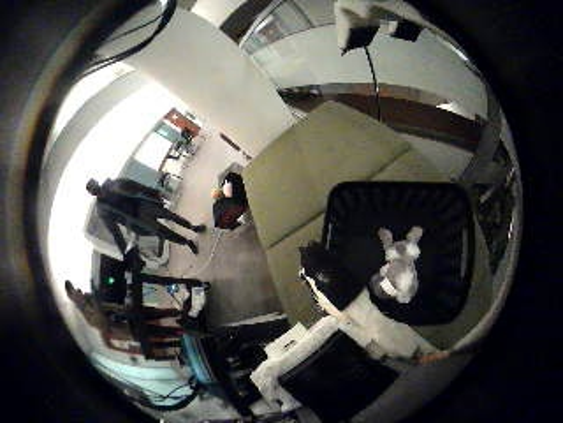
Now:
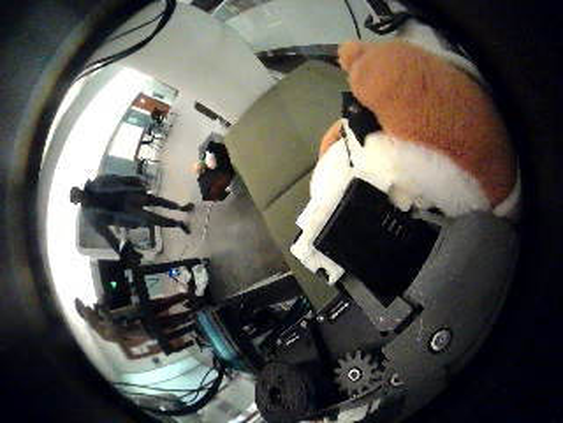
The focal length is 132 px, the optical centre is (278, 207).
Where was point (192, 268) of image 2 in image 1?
[191, 289]
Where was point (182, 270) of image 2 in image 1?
[181, 287]
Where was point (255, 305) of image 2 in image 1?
[245, 340]
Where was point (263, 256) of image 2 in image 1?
[262, 292]
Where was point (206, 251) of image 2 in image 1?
[209, 275]
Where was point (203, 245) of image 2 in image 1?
[206, 269]
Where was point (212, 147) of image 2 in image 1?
[231, 176]
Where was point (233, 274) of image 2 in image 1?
[231, 303]
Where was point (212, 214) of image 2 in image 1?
[221, 240]
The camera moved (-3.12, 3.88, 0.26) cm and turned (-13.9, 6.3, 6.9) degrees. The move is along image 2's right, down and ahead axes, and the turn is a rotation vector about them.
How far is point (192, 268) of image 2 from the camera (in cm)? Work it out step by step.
In image 1: (191, 289)
Lens distortion: too large to triangulate
Estimated depth ≈ 112.8 cm
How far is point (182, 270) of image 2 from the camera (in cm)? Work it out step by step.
In image 1: (181, 287)
Lens distortion: too large to triangulate
Estimated depth ≈ 106.4 cm
